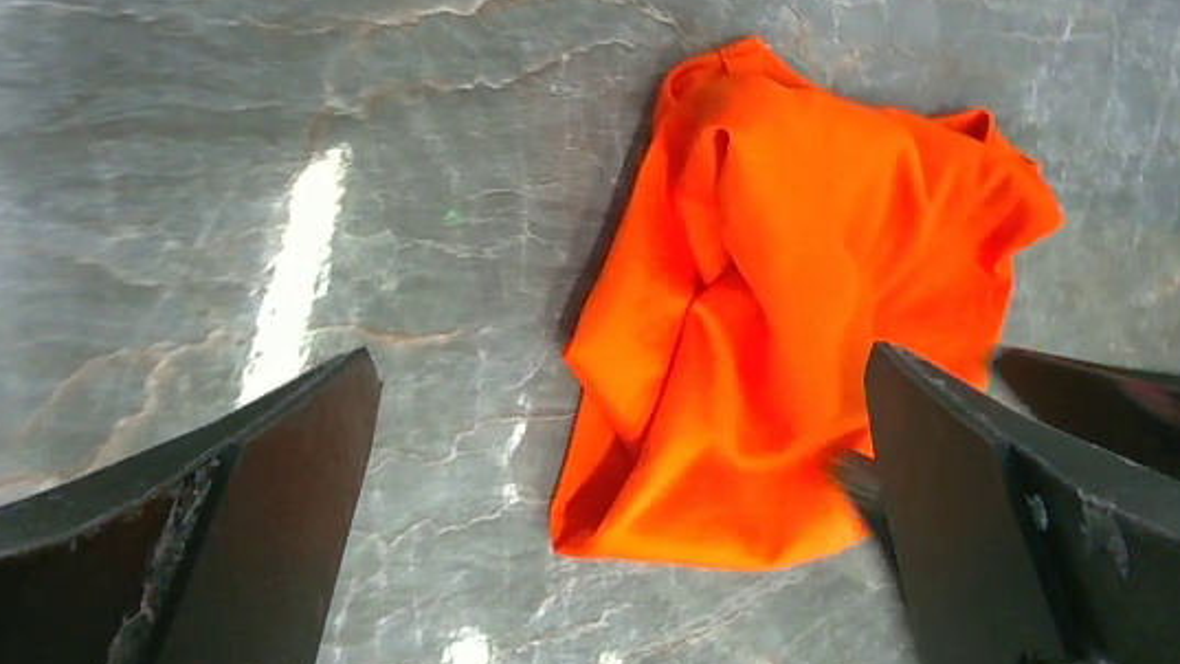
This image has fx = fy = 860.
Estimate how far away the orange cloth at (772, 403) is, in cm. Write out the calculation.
Physical span ≈ 17.1 cm
Edge pixels: (714, 565), (879, 108)
Span in the image = √((879 − 714)² + (565 − 108)²) = 486 px
Distance = focal length × physical span ÷ span in the image = 860 × 17.1 ÷ 486 = 30.3 cm
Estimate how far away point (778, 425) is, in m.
0.30
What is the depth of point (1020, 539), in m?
0.09
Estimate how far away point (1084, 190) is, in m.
0.47
